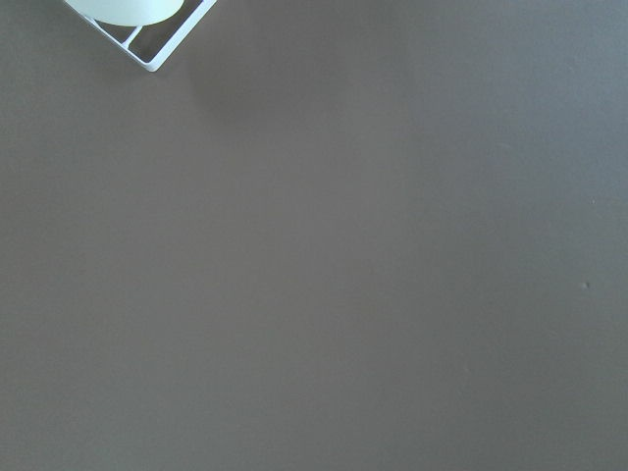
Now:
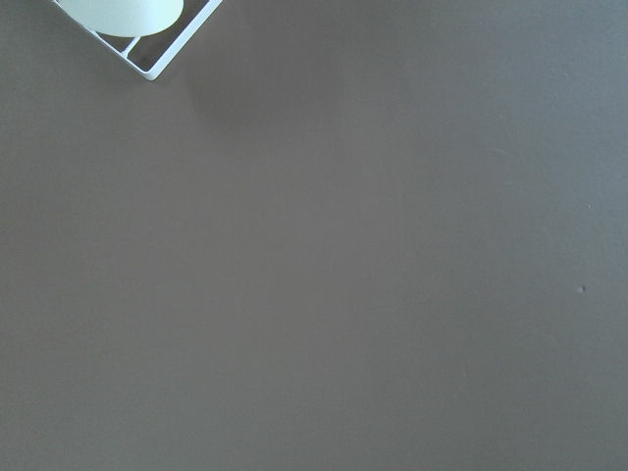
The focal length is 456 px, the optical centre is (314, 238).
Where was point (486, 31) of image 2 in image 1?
[490, 24]
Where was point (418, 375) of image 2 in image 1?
[420, 371]
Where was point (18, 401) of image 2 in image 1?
[17, 395]
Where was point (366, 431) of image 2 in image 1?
[367, 427]
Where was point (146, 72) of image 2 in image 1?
[147, 63]
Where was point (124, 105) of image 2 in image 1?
[124, 97]
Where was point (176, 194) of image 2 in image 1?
[177, 187]
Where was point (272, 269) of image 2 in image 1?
[273, 263]
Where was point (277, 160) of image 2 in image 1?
[279, 153]
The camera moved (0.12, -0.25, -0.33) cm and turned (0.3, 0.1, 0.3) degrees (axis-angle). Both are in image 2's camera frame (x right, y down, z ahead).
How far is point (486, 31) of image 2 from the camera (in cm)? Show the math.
Match in image 1: (490, 24)
Lens distortion: small
With the camera's turn undone = (490, 24) rotated by (-0.3, -0.1, -0.3) degrees = (488, 26)
Disparity in y = 26 − 31 = -5 px, too small to triangulate
Depth by eye ≈ 39.8 cm
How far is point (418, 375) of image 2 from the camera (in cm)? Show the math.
Match in image 1: (420, 371)
Lens distortion: small
With the camera's turn undone = (420, 371) rotated by (-0.3, -0.1, -0.3) degrees = (420, 373)
Disparity in x = 420 − 418 = 2 px, too small to triangulate
Depth by eye ≈ 38.2 cm
